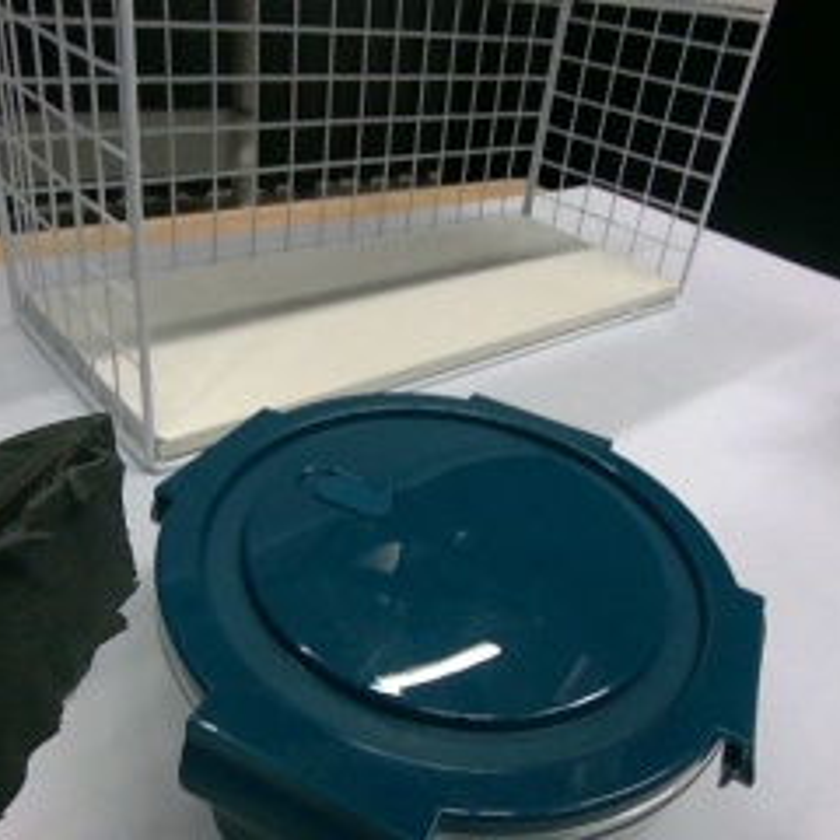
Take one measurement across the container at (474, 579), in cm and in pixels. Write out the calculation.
True span ≈ 14.1 cm
Opposite edges: (162, 616), (764, 616)
Span in pixels = 764 - 162 = 602 px
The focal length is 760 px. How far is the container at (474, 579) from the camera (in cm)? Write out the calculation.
Depth = focal length × true span / span in pixels = 760 × 14.1 / 602 = 17.8 cm
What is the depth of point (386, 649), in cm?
15.9
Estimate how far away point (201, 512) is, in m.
0.187
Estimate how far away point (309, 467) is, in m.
0.210
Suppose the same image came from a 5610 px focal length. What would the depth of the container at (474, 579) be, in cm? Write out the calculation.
Depth = focal length × true span / span in pixels = 5610 × 14.1 / 602 = 131.4 cm
